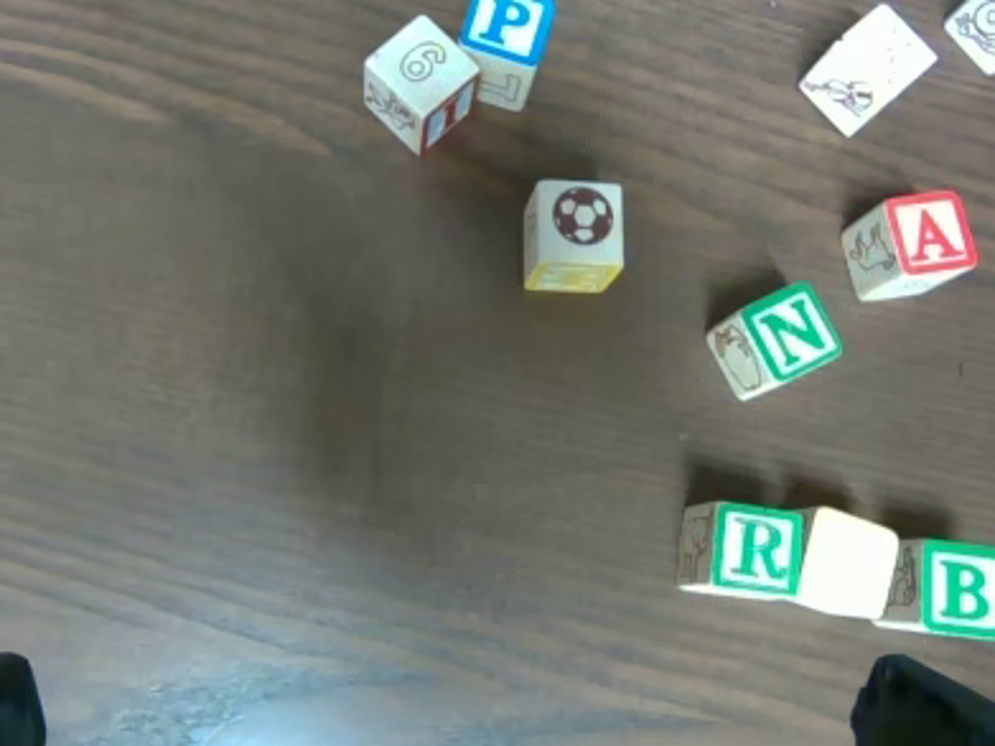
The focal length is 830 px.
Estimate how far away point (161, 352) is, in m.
0.293
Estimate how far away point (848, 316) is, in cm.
31.8
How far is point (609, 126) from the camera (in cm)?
32.5
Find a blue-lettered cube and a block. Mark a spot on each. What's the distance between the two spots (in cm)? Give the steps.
Blue-lettered cube: at (512, 14), depth ≈ 29.6 cm
Block: at (421, 77), depth ≈ 28.8 cm
Difference across the image ≈ 4.2 cm
Depth difference = 29.6 - 28.8 = 0.8 cm
Straight-line distance = √(difference across the image² + depth difference²) = √(4.2² + 0.8²) = 4.3 cm
